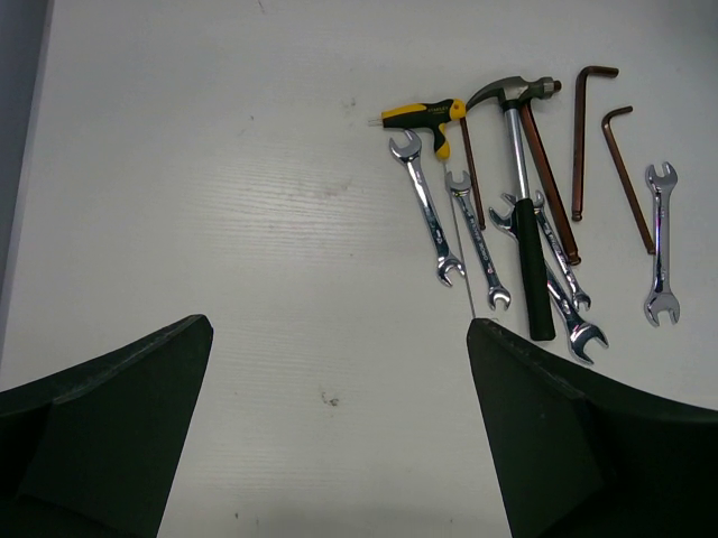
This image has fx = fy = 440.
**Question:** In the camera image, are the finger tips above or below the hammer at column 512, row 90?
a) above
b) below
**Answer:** b

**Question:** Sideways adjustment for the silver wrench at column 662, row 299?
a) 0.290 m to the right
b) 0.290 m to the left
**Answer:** a

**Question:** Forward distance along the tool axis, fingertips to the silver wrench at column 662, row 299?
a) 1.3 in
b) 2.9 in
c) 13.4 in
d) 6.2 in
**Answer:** d

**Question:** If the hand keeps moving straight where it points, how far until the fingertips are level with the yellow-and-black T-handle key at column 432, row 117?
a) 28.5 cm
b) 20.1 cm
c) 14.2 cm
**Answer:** a

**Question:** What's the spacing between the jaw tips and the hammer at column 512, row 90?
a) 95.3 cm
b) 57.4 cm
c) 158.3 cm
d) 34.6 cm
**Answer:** d

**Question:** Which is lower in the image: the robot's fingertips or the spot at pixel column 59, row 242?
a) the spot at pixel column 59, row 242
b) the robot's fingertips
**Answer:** b

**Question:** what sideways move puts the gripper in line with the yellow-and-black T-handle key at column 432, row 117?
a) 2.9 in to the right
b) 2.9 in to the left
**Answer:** a

